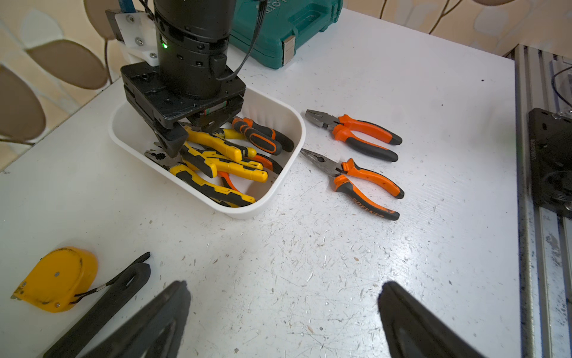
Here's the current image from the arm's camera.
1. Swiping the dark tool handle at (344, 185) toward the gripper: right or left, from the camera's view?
left
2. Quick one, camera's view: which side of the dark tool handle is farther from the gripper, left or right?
right
